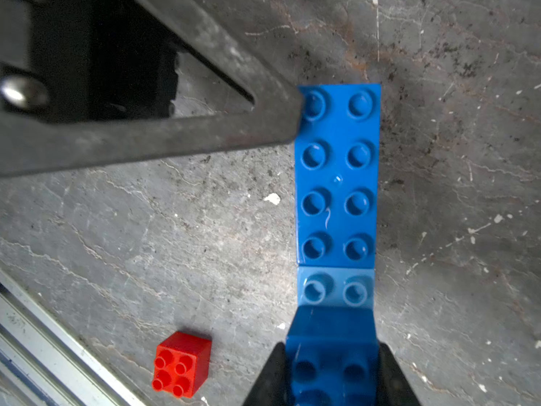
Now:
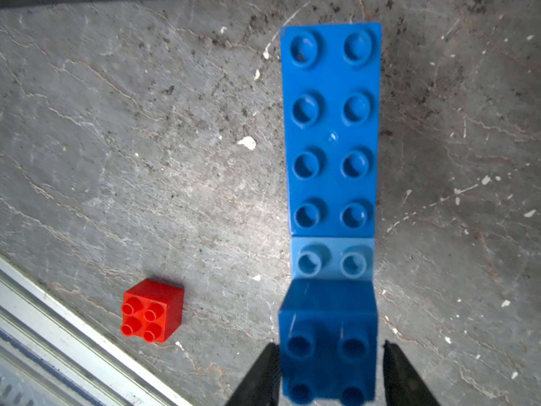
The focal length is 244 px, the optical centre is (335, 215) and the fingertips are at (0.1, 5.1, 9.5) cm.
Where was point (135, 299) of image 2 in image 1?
[166, 352]
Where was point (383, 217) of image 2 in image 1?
[401, 259]
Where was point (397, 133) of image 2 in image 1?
[408, 181]
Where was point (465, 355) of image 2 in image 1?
[504, 405]
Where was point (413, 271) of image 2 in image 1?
[437, 312]
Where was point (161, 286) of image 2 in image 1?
[191, 338]
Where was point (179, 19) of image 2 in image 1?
[217, 104]
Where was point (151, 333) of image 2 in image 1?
[180, 387]
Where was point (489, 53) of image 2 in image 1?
[483, 108]
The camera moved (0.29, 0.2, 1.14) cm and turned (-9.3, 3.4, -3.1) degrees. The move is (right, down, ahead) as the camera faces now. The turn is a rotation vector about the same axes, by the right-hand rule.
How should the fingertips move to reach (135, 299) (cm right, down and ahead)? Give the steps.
In image 1: (166, 352)
Lens distortion: small
Corrected for the turn = (166, 352) rotated by (9.3, -3.4, 3.1) degrees = (151, 299)
Parallax in x = 151 - 135 = 16 px
Pixels from centre = 151 - 335 = -184 px
Depth = (focal length × move right - pixels from centre × move ahead) / parallax = (244 × 0.29 - (-184) × 1.14) / 16 = (70.76 - (-209.76)) / 16 = 280.52 / 16 = 17.5 cm
Right of the camera ≈ -14.4 cm
Down from the camera ≈ 5.7 cm
Offset = (right, down, depth) - fingertips = (-14.4, 5.7, 17.5) - (0.1, 5.1, 9.5) = (-14.5, 0.6, 8.0) cm
Between the fingers? no
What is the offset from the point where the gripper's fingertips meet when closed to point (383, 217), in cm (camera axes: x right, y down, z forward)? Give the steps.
In image 1: (401, 259)
Lens distortion: small
Corrected for the turn = (401, 259) rotated by (9.3, -3.4, 3.1) degrees = (383, 222)
Parallax in y = 222 - 217 = 5 px, too small to triangulate
Depth by eye ≈ 16.7 cm
Right of the camera = (x - centre x) × depth / focal length = (383 - 335) × 16.7 / 244 = 3.3 cm
Down from the camera = (y - centre y) × depth / focal length = (217 - 215) × 16.7 / 244 = 0.1 cm
Offset = (right, down, depth) - fingertips = (3.3, 0.1, 16.7) - (0.1, 5.1, 9.5) = (3.2, -5.0, 7.2) cm
Between the fingers? no
